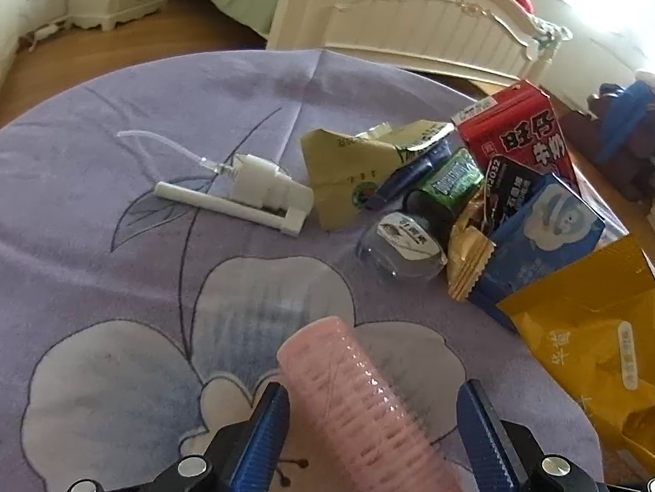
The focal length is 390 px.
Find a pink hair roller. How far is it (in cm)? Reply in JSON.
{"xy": [405, 482], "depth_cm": 10.4}
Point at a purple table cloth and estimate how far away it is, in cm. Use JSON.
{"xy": [62, 324], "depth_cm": 11.0}
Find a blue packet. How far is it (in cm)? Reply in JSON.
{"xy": [553, 228], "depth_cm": 17.4}
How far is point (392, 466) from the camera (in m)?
0.10
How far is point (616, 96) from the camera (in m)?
1.82
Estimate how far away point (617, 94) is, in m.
1.83
